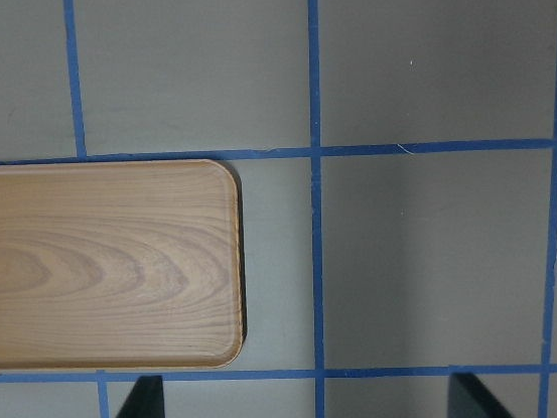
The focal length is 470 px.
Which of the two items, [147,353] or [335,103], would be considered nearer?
[335,103]

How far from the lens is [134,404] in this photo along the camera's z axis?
0.414 feet

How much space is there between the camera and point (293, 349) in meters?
0.508

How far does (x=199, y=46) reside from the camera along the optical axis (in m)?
0.468

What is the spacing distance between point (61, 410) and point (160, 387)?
18.22 inches

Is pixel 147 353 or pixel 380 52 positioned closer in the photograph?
pixel 380 52

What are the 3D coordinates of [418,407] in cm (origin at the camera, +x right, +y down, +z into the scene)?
(15.3, 21.7, 51.4)

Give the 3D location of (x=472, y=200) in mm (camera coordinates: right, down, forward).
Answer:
(198, -8, 483)

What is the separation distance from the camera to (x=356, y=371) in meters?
0.510

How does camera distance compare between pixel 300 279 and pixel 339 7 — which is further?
pixel 300 279

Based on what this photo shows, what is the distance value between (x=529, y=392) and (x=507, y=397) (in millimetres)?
24

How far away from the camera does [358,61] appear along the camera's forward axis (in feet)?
1.533

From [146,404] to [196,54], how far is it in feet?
1.317

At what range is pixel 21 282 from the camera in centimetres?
50.0

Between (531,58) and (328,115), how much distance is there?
203 millimetres

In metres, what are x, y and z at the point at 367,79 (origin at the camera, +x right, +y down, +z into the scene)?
(0.088, -0.129, 0.469)

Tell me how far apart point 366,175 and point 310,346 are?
0.192m

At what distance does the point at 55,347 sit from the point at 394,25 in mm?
488

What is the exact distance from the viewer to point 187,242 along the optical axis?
492 mm

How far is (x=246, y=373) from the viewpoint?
51.2cm

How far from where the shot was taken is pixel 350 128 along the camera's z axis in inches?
18.76
